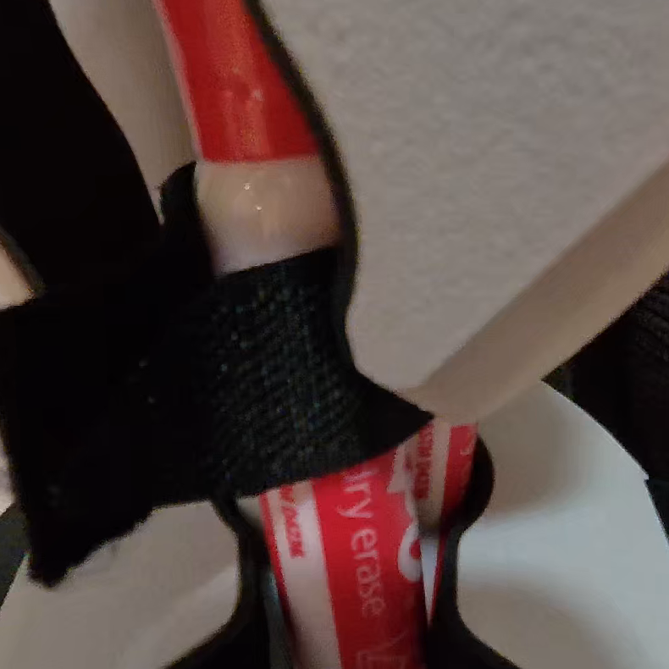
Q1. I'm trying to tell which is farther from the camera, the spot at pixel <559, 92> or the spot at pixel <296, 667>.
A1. The spot at pixel <296, 667>.

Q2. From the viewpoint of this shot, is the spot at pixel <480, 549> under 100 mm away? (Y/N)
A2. Y.

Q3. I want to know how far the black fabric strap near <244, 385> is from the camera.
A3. Approximately 55 mm.

